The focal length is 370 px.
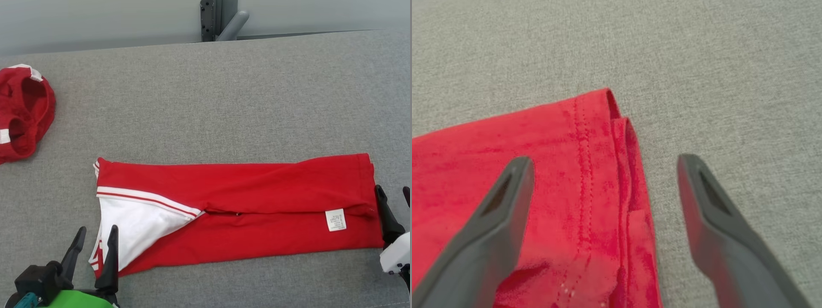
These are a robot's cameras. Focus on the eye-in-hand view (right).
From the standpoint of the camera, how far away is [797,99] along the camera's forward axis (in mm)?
191

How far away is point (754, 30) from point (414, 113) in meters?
0.217

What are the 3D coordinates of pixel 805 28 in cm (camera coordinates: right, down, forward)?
(11.1, -7.4, 22.2)

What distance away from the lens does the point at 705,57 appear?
21.7 cm

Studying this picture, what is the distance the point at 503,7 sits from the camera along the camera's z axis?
297 millimetres

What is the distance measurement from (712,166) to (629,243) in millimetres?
55

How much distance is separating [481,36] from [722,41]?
6.83 inches

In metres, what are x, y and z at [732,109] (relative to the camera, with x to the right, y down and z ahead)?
(0.059, -0.023, 0.192)

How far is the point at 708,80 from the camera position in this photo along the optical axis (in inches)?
8.12

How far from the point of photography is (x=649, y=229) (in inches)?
5.95

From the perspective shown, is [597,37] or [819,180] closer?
[819,180]

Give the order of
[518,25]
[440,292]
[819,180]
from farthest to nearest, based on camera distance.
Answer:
[518,25], [819,180], [440,292]

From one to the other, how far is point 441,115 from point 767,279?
0.679ft

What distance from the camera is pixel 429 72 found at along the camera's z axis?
25.1 cm

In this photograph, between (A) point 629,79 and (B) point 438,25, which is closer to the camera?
(A) point 629,79

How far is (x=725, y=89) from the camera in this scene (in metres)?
0.200

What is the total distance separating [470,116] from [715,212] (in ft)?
0.570

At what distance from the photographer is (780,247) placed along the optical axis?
151 mm

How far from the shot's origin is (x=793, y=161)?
0.171 meters

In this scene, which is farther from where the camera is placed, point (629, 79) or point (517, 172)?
point (629, 79)

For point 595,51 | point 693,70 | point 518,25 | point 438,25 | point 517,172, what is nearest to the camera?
point 517,172

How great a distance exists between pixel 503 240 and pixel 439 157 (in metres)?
0.116

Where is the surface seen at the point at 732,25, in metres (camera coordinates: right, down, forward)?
(0.072, -0.080, 0.233)
